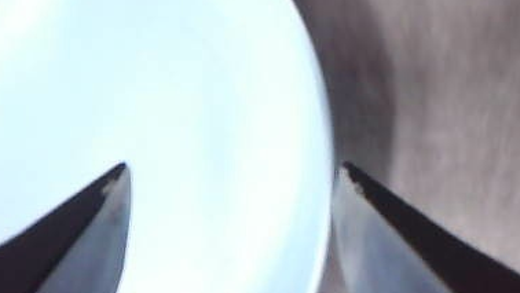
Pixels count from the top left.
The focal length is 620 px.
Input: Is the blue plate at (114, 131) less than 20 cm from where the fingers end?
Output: yes
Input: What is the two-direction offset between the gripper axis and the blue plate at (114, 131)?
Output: left by 4.8 cm / down by 4.4 cm
